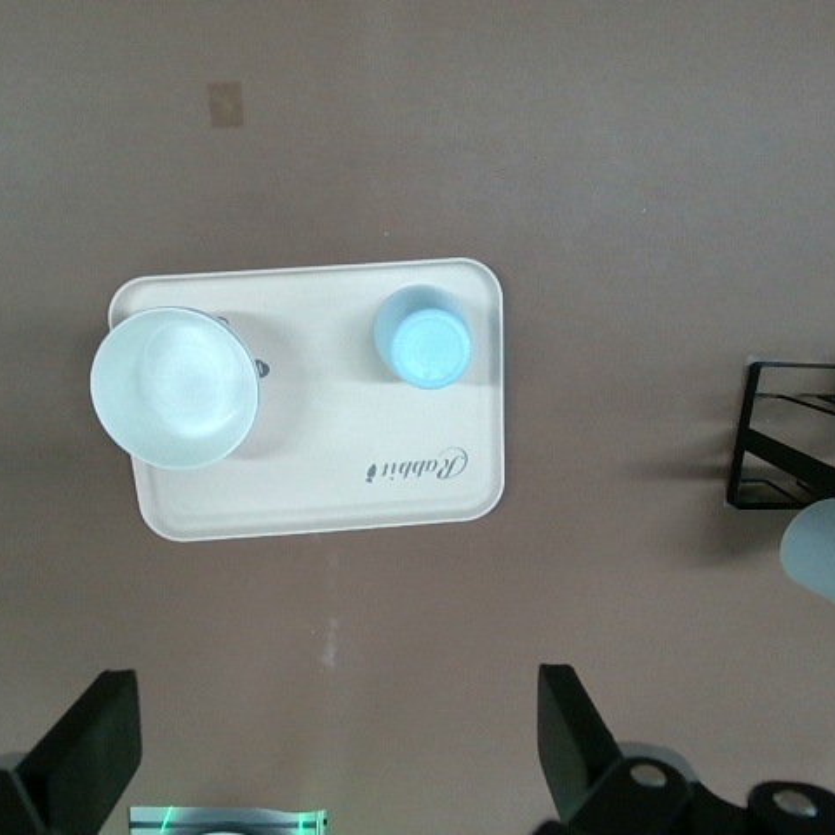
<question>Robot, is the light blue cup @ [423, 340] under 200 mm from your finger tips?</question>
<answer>No.</answer>
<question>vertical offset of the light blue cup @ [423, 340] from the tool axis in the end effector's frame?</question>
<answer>Up 94 mm.</answer>
